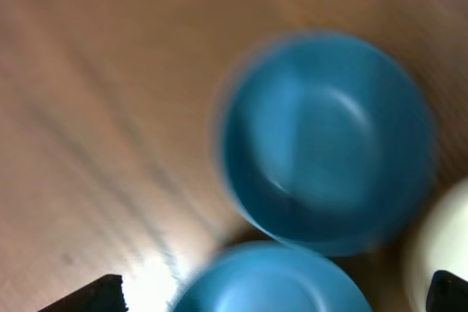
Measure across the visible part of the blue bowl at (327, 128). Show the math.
Physical span ≈ 18.9 cm
Edge pixels: (327, 32), (327, 254)
Span in pixels = 254 − 32 = 222 px
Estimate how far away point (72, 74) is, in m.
0.298
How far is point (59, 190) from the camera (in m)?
0.292
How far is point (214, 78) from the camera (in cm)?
30.5
